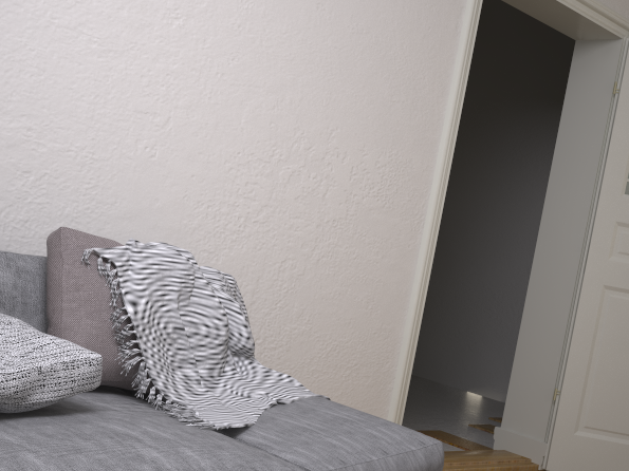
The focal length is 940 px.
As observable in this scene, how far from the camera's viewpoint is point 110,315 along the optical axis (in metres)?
2.31

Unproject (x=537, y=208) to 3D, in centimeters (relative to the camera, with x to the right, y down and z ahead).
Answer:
(168, -20, 702)

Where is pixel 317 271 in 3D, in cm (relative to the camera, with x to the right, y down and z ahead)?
(1, 14, 345)

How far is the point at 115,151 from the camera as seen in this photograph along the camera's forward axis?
112 inches

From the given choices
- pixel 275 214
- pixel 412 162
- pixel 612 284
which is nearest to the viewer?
pixel 275 214

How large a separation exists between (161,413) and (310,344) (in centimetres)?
134

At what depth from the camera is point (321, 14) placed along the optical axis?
332 centimetres

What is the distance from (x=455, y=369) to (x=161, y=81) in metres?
4.96

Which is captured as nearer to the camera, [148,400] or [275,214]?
[148,400]

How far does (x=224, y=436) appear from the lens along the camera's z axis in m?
2.07

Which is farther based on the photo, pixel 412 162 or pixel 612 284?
pixel 612 284

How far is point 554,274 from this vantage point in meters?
4.71

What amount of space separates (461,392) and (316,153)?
13.7 ft

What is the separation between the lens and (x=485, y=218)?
24.1 feet

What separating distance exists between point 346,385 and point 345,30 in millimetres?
1345

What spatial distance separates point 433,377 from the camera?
750cm

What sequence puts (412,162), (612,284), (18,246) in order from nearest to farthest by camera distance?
(18,246)
(412,162)
(612,284)

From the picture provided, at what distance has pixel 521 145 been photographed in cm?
721

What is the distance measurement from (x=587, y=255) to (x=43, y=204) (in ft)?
9.26

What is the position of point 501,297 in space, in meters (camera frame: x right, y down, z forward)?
(1.44, 0.47, 7.13)

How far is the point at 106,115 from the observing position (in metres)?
2.81

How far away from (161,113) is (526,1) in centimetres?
213
